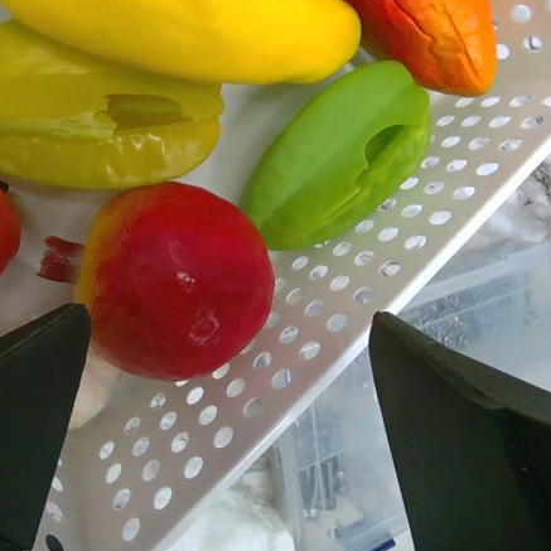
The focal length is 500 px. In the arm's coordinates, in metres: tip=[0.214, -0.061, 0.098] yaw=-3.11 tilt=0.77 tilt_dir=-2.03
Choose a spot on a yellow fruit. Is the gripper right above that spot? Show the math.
Yellow fruit: at (207, 17)
Where the gripper would land: (214, 316)
Error right in the image ≈ 0.001 m
Error up in the image ≈ 0.088 m
Image right, in the arm's axes = (cos(yaw), sin(yaw)) = (cos(-3.11), sin(-3.11)) = (-1.000, -0.032)
Image up, in the arm's axes = (-sin(yaw), cos(yaw)) = (0.032, -1.000)
Move = error right × image right + error up × image up = 0.001 × (-1.000, -0.032) + 0.088 × (0.032, -1.000) = (0.002, -0.088) m
Goal = tip + move = (0.214, -0.061) + (0.002, -0.088) = (0.216, -0.149) m
Distance to move = √(0.002² + (-0.088)²) = 0.088 m
Lined up (within 0.02 m)? 0.088 ≥ 0.02, so no
